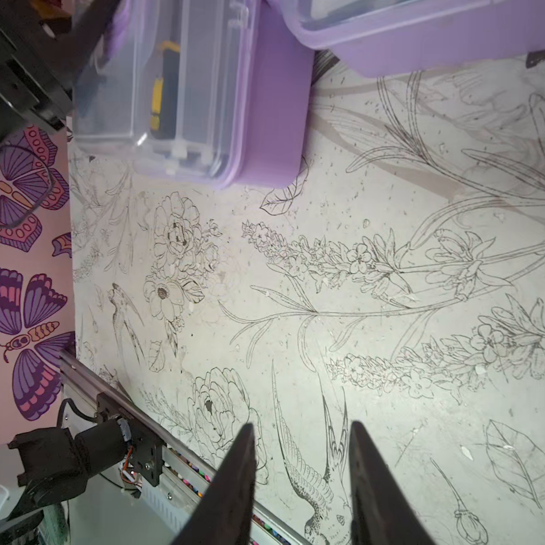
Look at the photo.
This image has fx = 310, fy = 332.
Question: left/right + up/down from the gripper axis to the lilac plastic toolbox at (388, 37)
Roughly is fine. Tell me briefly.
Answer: Go 2 inches right and 5 inches up.

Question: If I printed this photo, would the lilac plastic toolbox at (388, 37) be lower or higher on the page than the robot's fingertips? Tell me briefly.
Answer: In the photo, the lilac plastic toolbox at (388, 37) appears higher than the robot's fingertips.

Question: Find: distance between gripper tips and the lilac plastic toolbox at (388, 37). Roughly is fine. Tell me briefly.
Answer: It measures 7 inches.

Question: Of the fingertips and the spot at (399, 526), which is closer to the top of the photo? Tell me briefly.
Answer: The fingertips are closer to the top edge than the spot at (399, 526).

